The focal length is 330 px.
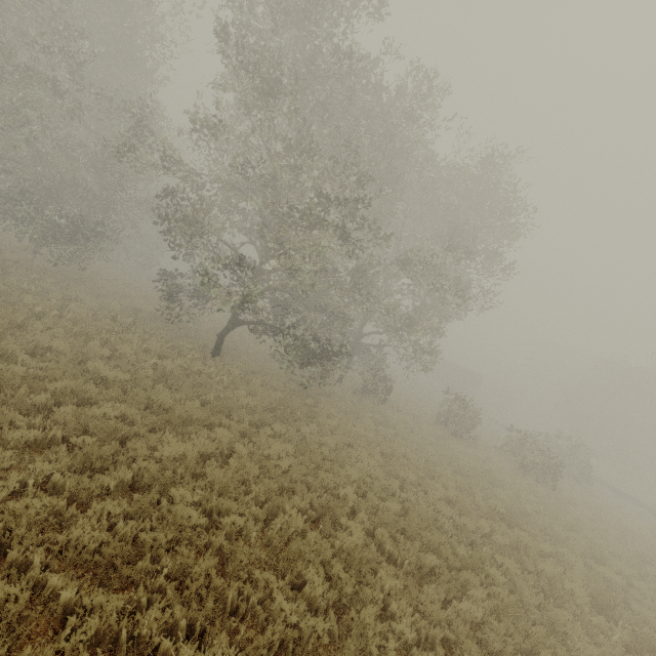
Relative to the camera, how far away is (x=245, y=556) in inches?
215

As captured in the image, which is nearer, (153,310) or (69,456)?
(69,456)

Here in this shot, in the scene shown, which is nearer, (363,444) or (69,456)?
(69,456)

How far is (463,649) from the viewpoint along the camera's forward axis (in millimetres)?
5250

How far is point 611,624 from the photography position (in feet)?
28.2

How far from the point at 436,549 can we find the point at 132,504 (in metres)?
7.69

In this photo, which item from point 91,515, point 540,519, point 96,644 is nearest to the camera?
point 96,644

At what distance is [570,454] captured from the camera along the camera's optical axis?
86.5 ft

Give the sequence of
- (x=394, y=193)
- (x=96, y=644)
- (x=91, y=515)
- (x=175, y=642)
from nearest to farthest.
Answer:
(x=96, y=644)
(x=175, y=642)
(x=91, y=515)
(x=394, y=193)

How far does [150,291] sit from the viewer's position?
28500mm

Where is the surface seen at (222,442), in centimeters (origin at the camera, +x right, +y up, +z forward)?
(-280, -304, 873)

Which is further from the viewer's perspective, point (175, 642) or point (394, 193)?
point (394, 193)

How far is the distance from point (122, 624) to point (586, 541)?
16.7 m

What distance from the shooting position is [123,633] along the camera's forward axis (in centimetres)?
378

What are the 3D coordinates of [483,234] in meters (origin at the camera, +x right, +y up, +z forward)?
(9.31, 5.62, 19.67)

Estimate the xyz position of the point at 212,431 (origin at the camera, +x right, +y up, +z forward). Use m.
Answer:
(-3.27, -2.92, 9.31)

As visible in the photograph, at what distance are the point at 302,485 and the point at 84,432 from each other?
205 inches

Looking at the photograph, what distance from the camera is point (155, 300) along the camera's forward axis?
82.0ft

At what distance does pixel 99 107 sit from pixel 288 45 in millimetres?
14469

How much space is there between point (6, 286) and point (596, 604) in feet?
79.5
